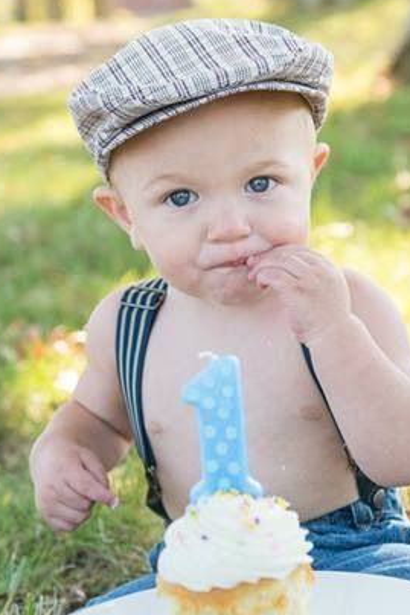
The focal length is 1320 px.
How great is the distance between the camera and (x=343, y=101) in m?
7.84

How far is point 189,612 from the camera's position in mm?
1745

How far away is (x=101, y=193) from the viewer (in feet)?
7.70

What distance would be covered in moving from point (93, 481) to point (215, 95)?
0.76 meters

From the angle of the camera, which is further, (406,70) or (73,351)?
(406,70)

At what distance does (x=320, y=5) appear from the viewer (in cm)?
1446

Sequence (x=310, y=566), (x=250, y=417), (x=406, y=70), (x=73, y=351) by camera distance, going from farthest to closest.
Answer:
(x=406, y=70) → (x=73, y=351) → (x=250, y=417) → (x=310, y=566)

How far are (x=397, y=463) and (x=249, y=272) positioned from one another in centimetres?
38

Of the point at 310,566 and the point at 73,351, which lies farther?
the point at 73,351

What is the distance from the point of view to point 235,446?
1815 millimetres

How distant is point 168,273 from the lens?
84.6 inches

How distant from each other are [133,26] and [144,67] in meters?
17.4

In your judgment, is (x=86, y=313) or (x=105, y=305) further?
(x=86, y=313)

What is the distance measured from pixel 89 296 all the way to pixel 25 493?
154 cm

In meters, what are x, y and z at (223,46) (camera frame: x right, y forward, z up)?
(0.03, 2.02, 0.40)

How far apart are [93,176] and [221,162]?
494 centimetres

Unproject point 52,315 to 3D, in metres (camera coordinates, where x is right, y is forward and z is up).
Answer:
(-0.51, 4.48, -0.03)

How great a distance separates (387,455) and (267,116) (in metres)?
0.57

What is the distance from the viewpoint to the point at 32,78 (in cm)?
1307

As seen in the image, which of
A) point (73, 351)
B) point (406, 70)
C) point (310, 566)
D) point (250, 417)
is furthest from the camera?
point (406, 70)

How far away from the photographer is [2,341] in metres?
4.26

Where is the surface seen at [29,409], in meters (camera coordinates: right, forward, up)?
(-0.48, 3.65, -0.28)

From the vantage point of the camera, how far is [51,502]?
235 cm
